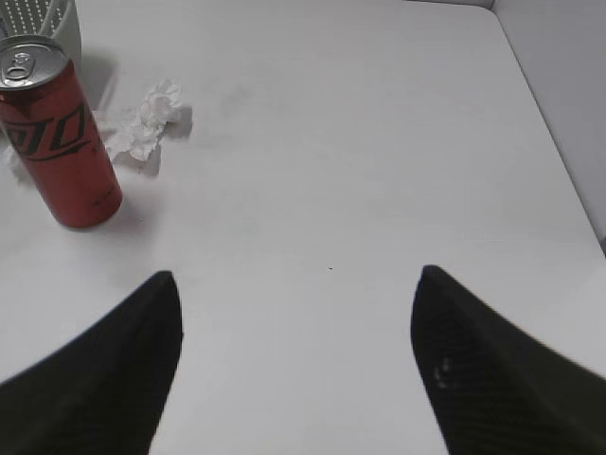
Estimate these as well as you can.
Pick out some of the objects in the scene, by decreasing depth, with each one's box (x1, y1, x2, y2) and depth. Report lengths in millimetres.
- crumpled white tissue: [2, 80, 183, 185]; 423 mm
- red soda can: [0, 35, 122, 228]; 287 mm

